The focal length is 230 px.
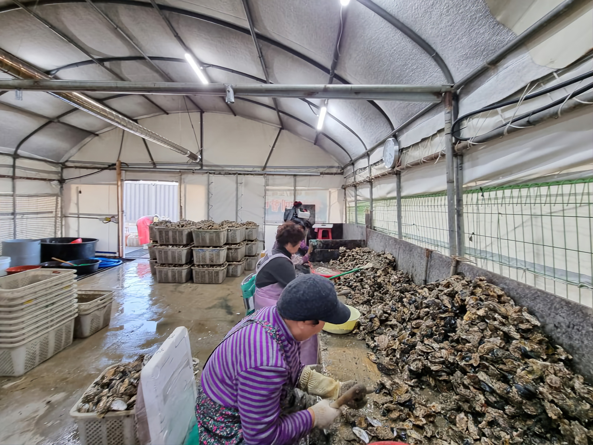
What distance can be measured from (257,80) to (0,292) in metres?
4.01

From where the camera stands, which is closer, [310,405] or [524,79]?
[310,405]

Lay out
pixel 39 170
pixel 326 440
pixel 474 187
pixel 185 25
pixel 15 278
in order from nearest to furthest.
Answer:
pixel 326 440 < pixel 474 187 < pixel 15 278 < pixel 185 25 < pixel 39 170

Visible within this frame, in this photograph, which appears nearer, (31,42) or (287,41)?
(287,41)

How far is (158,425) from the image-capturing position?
90 cm

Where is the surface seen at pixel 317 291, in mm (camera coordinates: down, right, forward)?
(232, 71, 772)

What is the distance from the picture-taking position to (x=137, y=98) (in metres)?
5.66

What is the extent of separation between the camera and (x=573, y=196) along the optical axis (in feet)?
3.85

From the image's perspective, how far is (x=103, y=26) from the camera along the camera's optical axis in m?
3.38

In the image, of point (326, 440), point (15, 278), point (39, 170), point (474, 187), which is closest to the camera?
point (326, 440)

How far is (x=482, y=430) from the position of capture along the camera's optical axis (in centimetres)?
92

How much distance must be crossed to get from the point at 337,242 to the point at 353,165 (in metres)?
2.23

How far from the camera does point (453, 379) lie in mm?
1127

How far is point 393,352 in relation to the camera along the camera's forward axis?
1434 mm

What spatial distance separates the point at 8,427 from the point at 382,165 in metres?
4.49

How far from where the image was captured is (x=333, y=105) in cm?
371

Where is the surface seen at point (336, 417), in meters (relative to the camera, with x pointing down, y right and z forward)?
(0.86, 0.18, 1.01)

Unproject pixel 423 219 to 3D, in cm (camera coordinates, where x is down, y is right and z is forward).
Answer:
(-3, 146, 263)

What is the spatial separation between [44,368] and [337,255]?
11.7 feet

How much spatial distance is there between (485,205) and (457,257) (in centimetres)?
45

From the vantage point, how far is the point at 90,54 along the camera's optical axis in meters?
3.95

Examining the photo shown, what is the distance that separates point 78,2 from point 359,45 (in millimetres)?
3668

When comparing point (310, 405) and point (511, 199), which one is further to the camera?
point (511, 199)
